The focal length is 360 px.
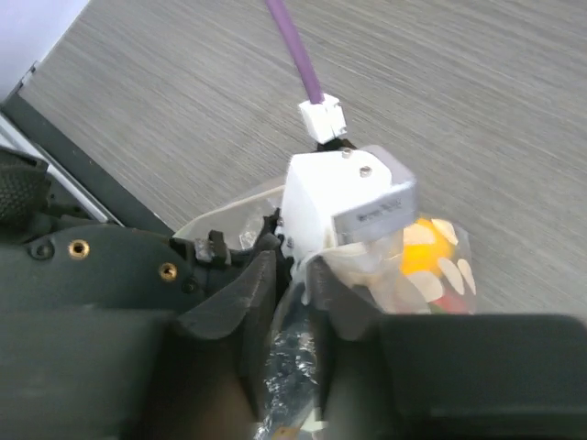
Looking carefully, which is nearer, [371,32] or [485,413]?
[485,413]

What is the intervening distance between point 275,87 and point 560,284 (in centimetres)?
34.0

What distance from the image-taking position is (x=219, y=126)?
417mm

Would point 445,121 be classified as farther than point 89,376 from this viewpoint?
Yes

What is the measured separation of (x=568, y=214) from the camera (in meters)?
0.312

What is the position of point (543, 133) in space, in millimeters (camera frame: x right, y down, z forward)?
(231, -80, 330)

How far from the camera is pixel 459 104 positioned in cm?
35.4

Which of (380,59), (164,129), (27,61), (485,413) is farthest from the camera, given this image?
(27,61)

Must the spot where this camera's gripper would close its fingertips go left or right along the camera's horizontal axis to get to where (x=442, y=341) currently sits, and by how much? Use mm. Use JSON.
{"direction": "right", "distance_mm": 17}

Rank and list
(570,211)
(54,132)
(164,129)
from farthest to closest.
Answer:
(54,132) → (164,129) → (570,211)

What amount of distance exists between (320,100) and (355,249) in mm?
76

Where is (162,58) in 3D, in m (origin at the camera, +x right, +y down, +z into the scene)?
(-0.170, -0.208, 0.459)

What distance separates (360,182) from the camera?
15.1 cm

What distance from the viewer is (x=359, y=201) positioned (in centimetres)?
14.6

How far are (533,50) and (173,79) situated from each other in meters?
0.398

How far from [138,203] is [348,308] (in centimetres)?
39.6

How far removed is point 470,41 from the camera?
1.196 feet

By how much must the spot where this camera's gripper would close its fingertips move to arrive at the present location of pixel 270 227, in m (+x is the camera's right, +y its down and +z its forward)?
(-0.012, -0.013, 0.059)

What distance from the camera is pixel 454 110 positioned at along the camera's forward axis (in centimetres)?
35.4

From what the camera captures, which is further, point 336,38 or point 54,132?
point 54,132

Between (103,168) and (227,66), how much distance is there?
19.9cm

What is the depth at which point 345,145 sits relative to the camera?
6.90 inches

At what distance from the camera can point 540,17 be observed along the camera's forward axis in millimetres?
352

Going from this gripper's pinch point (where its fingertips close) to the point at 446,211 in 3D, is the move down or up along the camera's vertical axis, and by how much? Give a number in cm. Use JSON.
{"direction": "up", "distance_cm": 2.6}

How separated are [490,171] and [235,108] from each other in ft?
0.915

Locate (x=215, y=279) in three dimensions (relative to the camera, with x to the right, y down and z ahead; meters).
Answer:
(-0.037, 0.028, 0.167)

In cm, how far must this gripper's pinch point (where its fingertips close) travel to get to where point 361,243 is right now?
3.3
